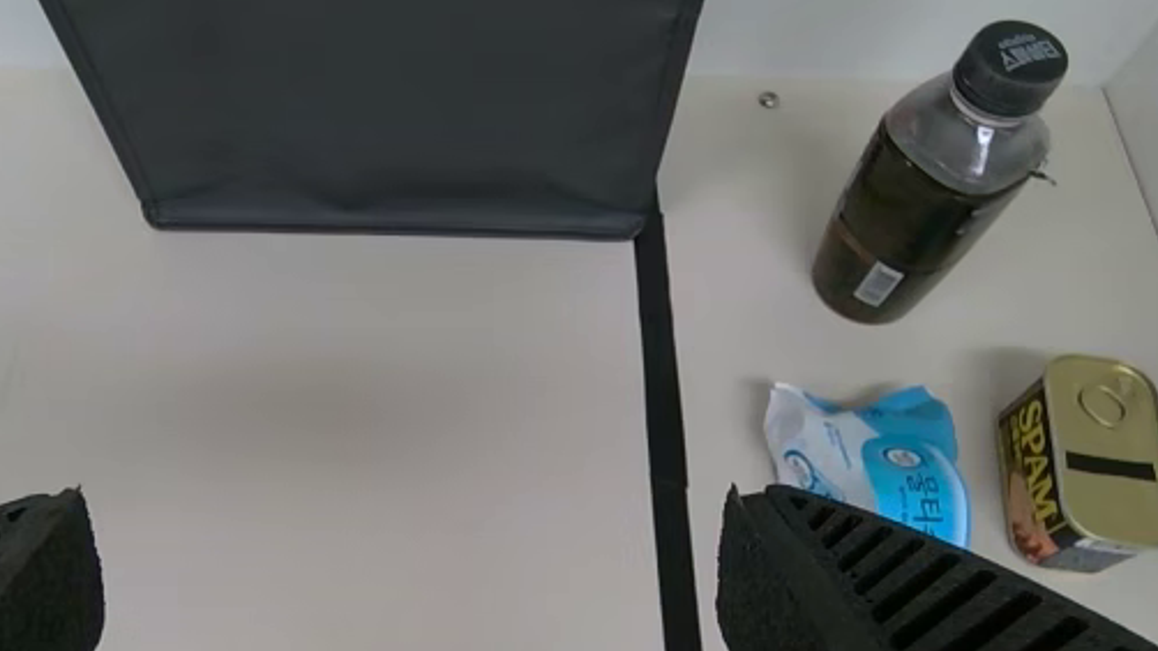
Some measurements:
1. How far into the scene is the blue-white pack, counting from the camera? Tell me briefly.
0.411m, roughly.
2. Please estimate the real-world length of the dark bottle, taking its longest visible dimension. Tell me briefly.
close to 0.167m
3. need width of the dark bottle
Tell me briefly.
Maybe 0.072m.
